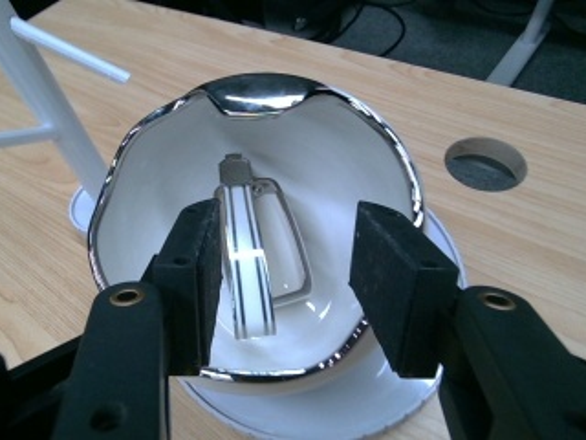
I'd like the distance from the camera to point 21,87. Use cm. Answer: Point 21,87 appears at a camera distance of 18.2 cm.
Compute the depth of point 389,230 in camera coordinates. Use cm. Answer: In this image, the depth of point 389,230 is roughly 9.1 cm.
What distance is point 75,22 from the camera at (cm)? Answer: In this image, the depth of point 75,22 is roughly 45.3 cm.
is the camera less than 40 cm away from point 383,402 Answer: yes
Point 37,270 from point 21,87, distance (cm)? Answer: Measured in 3D, the distance from point 37,270 to point 21,87 is 12.7 cm.
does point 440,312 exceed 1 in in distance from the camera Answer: yes
